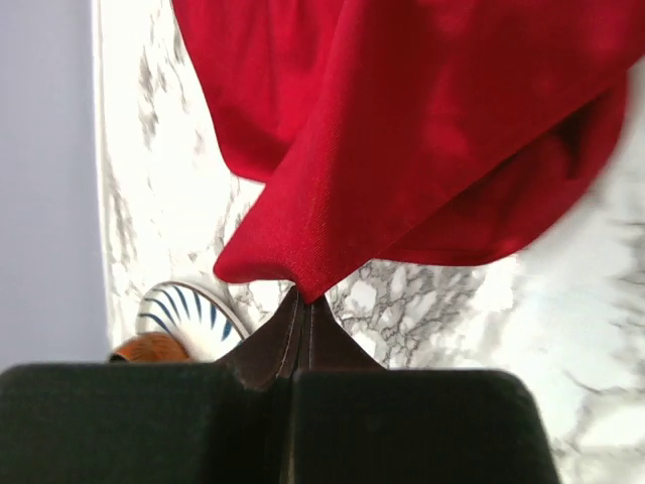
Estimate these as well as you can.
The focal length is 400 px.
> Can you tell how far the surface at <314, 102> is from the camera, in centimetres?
27 cm
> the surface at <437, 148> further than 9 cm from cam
yes
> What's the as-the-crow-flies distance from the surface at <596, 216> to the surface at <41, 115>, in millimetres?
493 mm
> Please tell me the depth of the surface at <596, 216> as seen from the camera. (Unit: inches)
8 in
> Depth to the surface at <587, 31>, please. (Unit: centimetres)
18 cm
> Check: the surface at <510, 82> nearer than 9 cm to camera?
no
